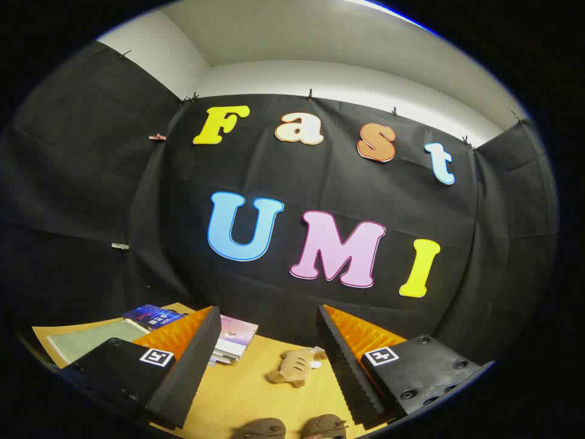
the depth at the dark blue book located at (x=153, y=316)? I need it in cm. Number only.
50.8
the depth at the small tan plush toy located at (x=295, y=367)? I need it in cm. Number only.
42.1
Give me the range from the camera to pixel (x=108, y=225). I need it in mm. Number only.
714
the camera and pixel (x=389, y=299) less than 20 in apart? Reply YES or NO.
NO.
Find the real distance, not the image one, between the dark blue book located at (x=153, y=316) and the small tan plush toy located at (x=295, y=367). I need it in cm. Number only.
53.0
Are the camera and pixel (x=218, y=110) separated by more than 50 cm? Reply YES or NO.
YES.
